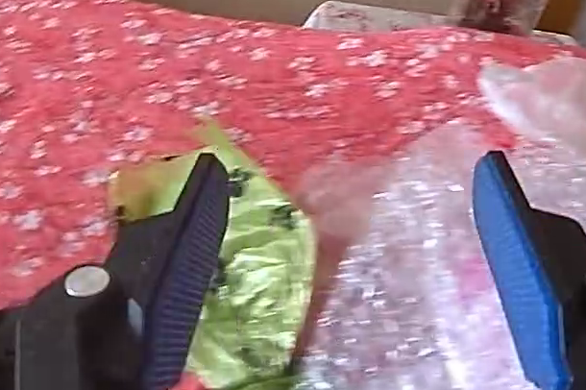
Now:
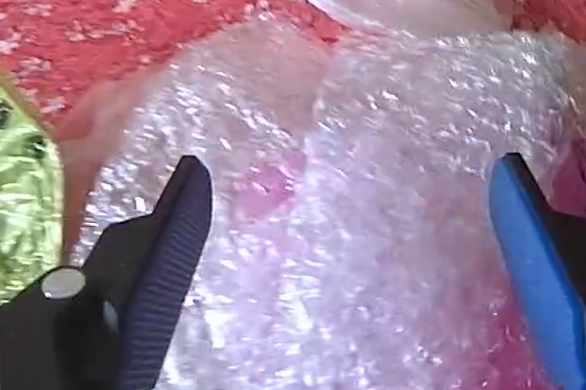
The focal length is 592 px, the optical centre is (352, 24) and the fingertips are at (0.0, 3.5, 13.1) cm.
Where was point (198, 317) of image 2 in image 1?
[437, 365]
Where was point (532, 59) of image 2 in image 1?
out of view
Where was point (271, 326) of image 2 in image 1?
[499, 373]
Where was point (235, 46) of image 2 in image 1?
[445, 148]
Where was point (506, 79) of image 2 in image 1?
out of view
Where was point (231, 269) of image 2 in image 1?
[462, 330]
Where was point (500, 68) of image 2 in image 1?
out of view
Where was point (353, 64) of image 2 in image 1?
[539, 174]
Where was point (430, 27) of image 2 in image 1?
[585, 144]
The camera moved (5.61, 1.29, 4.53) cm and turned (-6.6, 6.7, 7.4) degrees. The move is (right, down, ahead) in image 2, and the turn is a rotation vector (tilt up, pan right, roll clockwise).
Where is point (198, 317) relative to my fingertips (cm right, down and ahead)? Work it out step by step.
In image 1: (437, 365)
Lens distortion: too large to triangulate
Depth ≈ 13.0 cm
Right of the camera ≈ -3.8 cm
Down from the camera ≈ 7.2 cm
Offset = (right, down, depth) − fingertips = (-3.8, 7.2, 13.0) − (0.0, 3.5, 13.1) = (-3.8, 3.7, -0.1) cm
If I closed now, would that point be between the fingertips? no
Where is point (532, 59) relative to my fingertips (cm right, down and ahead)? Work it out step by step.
In image 1: out of view, so can't triangulate
Depth ≈ 19.7 cm
Right of the camera ≈ 6.2 cm
Down from the camera ≈ 1.2 cm
Offset = (right, down, depth) − fingertips = (6.2, 1.2, 19.7) − (0.0, 3.5, 13.1) = (6.2, -2.3, 6.6) cm
If I closed now, would that point be between the fingertips? no
